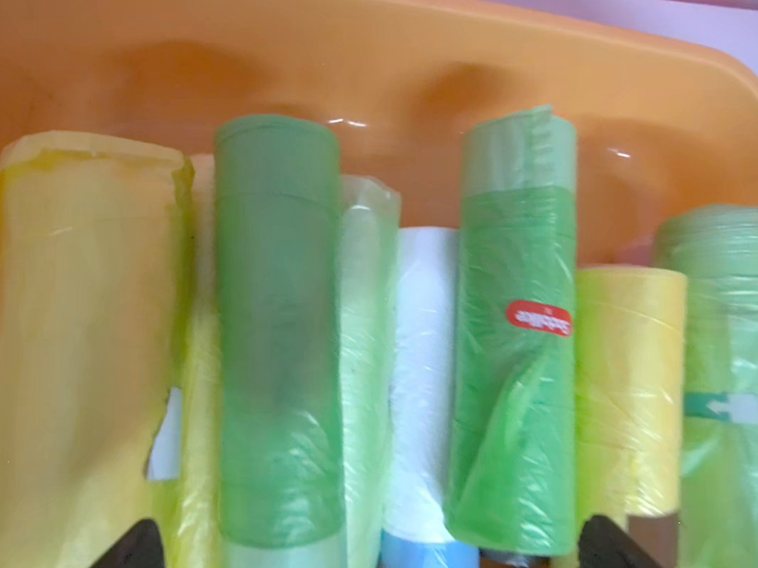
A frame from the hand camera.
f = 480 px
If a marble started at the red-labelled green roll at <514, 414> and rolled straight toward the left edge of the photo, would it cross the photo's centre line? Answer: Yes.
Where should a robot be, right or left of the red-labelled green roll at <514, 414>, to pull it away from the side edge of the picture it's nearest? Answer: Left.
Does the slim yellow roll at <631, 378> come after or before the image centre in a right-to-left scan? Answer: Before.
